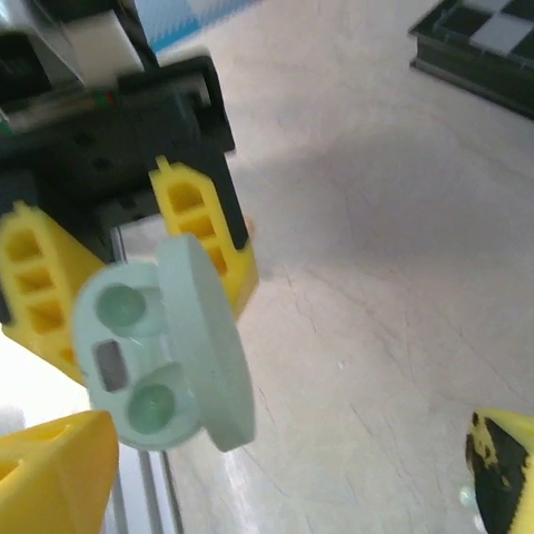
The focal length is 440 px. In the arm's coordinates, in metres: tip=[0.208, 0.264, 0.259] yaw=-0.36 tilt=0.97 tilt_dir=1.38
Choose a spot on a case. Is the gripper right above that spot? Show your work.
Case: pixel (156, 356)
Spot straight below the gripper: (374, 479)
Gap right in the image ≈ -0.046 m
Gap up in the image ≈ 0.025 m
Image right, in the arm's axes = (cos(yaw), sin(yaw)) = (cos(-0.36), sin(-0.36)) = (0.936, -0.352)
Image up, in the arm's axes = (-sin(yaw), cos(yaw)) = (0.352, 0.936)
Move = gap right × image right + gap up × image up = -0.046 × (0.936, -0.352) + 0.025 × (0.352, 0.936) = (-0.034, 0.040) m
New position = tip + move = (0.208, 0.264) + (-0.034, 0.040) = (0.174, 0.304) m
Distance to move = √((-0.034)² + 0.040²) = 0.052 m
Lined up (within 0.02 m)? 0.052 ≥ 0.02, so no
